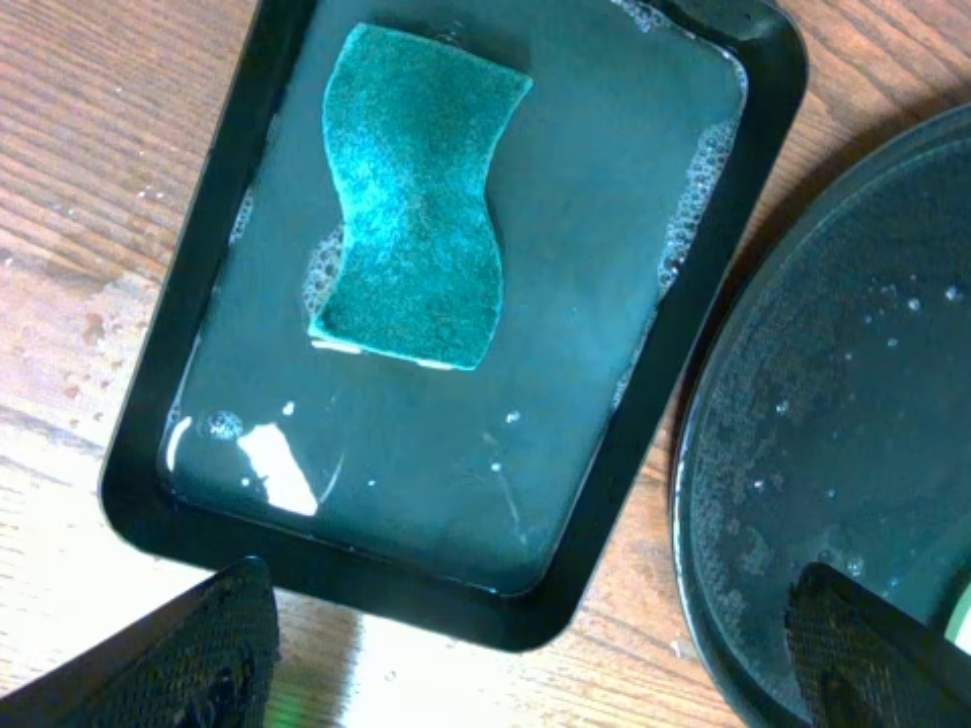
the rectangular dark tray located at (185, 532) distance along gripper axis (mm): 129
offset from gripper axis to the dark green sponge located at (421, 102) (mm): left: 41; up: 54
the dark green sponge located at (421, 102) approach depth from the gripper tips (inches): 7
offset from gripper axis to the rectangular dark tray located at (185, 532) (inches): left: 5; down: 4
